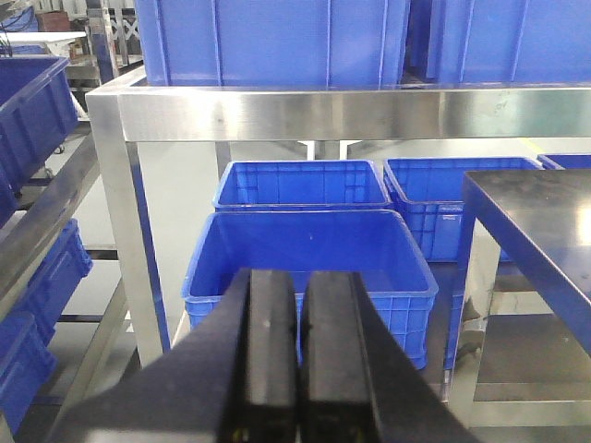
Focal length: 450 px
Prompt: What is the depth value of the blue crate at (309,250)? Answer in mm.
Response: The distance from the camera to the blue crate at (309,250) is 1067 mm.

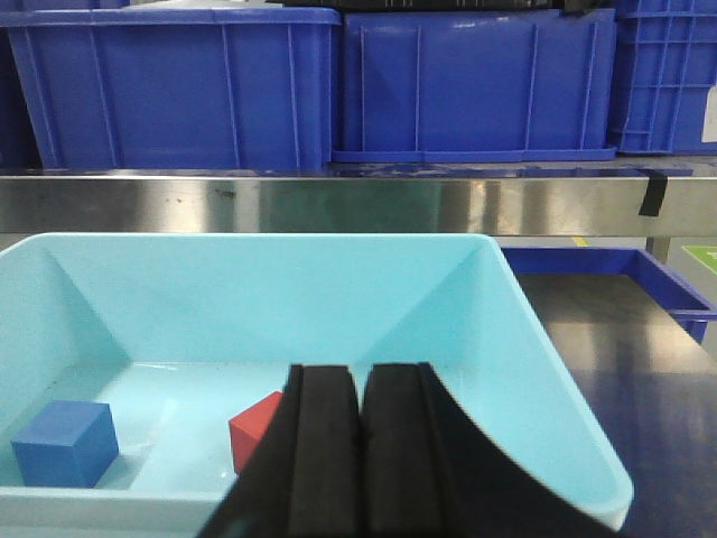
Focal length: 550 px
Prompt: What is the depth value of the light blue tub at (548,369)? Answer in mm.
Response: The distance from the camera to the light blue tub at (548,369) is 230 mm.

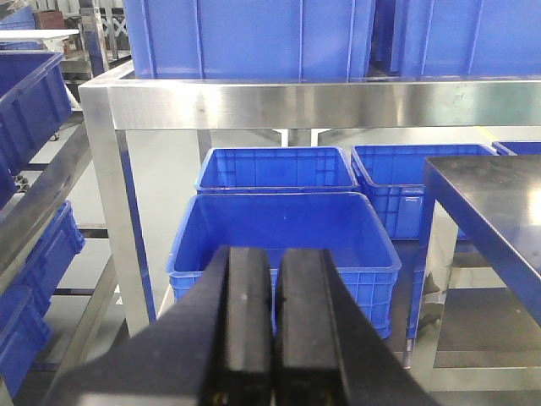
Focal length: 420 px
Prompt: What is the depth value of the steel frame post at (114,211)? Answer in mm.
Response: The distance from the camera to the steel frame post at (114,211) is 610 mm.

